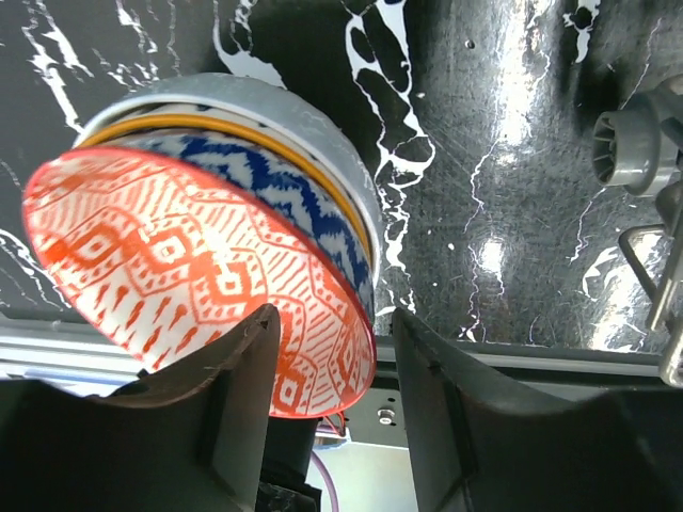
viewer distance to the pale bowl located at 320,117 (cm): 14
viewer distance to the spot at 229,165 (cm): 10
measured depth of the table located at 512,160 (cm): 18
